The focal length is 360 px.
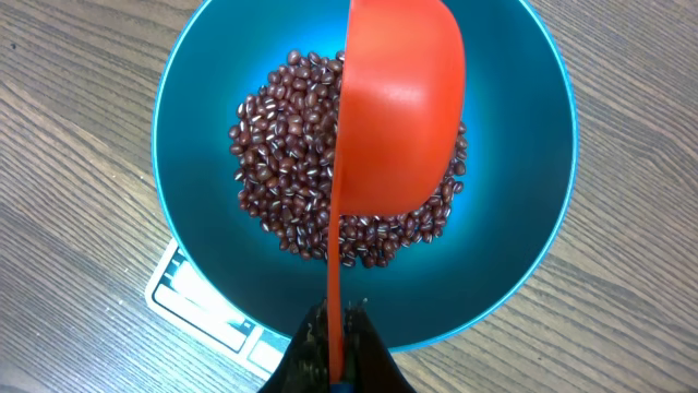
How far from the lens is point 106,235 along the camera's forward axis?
24.2 centimetres

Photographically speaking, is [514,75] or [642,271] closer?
[514,75]

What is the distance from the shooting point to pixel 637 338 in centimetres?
24.0

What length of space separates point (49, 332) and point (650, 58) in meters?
0.453

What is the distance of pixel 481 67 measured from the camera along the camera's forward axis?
0.562 ft

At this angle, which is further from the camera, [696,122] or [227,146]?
[696,122]

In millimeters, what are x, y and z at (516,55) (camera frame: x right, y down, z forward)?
(72, -59, 149)

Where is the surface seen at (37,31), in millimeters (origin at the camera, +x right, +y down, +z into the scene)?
(-212, -112, 241)

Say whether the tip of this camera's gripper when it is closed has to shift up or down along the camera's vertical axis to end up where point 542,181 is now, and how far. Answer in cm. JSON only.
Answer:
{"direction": "up", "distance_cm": 4.0}

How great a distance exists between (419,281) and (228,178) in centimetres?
11.0

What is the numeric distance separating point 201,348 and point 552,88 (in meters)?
0.256

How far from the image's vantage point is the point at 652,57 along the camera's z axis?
23.8 centimetres

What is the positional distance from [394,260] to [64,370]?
0.243 meters

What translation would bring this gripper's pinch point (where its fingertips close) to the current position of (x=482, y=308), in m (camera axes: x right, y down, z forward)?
(0.054, 0.010, 0.044)

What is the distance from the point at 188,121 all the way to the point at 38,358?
22.4 cm

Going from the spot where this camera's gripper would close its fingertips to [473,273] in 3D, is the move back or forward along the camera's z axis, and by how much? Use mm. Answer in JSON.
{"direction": "forward", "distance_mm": 66}

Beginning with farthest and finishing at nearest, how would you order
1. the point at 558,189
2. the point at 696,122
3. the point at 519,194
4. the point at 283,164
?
the point at 696,122, the point at 283,164, the point at 519,194, the point at 558,189

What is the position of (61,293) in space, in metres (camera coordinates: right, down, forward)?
(-0.197, 0.068, 0.243)

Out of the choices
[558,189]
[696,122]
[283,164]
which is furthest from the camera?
[696,122]

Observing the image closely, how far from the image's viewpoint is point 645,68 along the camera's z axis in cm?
23.8

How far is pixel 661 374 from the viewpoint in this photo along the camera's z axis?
0.240 meters

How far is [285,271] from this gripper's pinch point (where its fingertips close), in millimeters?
90

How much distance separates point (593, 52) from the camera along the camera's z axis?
0.238 metres

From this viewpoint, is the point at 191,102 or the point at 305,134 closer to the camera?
the point at 191,102

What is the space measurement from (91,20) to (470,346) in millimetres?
343

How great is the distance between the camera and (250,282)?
0.156 meters

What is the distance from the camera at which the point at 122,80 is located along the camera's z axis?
0.790ft
